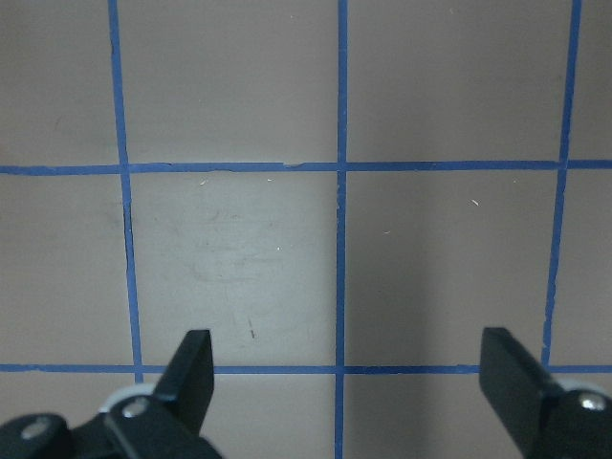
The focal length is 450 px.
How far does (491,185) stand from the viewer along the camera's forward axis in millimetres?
491

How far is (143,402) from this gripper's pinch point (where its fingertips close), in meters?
0.076

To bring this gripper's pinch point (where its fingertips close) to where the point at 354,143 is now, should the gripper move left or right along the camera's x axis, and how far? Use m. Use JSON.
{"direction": "right", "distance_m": 0.032}

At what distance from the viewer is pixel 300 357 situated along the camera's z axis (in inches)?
20.81

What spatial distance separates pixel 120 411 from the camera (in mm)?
97

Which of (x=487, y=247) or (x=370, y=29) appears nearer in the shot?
(x=370, y=29)

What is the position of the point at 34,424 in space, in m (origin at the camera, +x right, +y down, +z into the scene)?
(-0.058, 0.041, 0.092)

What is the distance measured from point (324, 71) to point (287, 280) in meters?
0.234

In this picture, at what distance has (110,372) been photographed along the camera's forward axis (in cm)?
53.6

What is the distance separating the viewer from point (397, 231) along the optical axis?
0.501m

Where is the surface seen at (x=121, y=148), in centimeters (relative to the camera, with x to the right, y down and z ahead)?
(-21.1, -8.7, 49.0)

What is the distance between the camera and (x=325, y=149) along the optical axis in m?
0.487

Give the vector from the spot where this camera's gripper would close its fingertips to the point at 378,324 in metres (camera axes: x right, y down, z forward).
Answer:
(0.063, 0.074, 0.361)

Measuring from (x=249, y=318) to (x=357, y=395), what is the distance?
0.522ft

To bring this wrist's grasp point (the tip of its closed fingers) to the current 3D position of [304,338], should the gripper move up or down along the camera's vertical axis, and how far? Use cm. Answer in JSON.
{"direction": "down", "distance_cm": 9.1}

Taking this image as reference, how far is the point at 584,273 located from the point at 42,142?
62.3 centimetres

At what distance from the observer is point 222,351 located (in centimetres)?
52.9

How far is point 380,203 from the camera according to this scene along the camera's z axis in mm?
496

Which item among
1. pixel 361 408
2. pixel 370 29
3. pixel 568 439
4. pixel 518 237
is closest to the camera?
pixel 568 439

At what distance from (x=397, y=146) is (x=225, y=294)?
25.6 cm

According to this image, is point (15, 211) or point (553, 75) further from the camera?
point (15, 211)

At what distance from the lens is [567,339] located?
1.707 feet

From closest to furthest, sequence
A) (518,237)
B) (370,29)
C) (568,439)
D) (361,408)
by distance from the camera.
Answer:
(568,439) < (370,29) < (518,237) < (361,408)

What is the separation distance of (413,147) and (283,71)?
0.161 metres

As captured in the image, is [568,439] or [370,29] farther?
[370,29]

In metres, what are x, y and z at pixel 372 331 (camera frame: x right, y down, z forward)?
(0.068, 0.120, 0.522)

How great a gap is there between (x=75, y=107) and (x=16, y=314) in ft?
0.829
